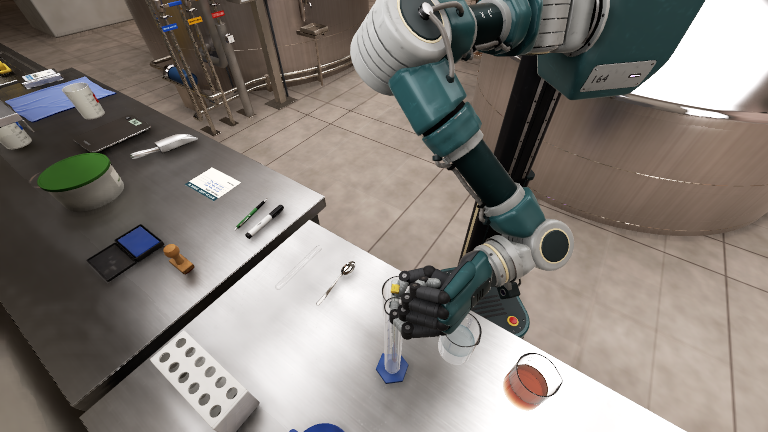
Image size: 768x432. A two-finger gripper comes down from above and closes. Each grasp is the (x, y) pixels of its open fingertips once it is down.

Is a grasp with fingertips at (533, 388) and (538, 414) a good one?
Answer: Yes

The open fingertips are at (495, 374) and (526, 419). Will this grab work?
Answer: No

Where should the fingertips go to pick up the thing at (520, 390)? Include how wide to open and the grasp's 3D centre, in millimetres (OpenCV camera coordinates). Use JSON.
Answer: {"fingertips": [[504, 365], [543, 413]], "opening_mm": 88, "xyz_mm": [240, 297, 552]}

